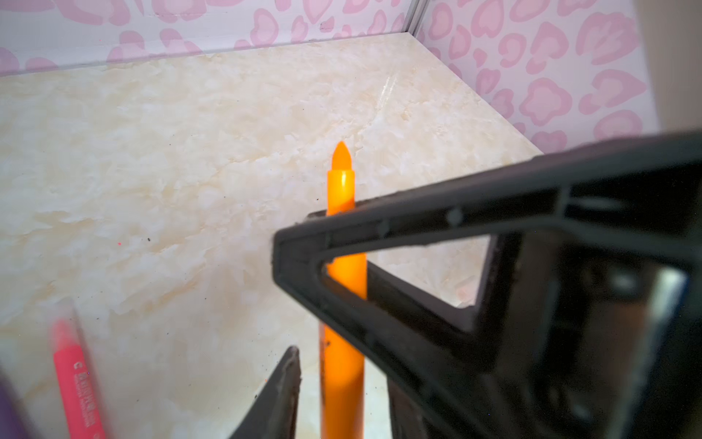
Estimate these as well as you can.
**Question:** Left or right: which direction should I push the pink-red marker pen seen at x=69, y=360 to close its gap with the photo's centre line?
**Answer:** right

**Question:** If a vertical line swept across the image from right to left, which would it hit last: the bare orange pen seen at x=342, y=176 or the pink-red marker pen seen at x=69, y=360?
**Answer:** the pink-red marker pen

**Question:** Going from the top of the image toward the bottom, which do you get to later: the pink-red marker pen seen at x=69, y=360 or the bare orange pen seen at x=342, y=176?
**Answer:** the pink-red marker pen

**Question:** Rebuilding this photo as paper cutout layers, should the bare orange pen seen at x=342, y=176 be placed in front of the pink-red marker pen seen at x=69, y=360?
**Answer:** yes

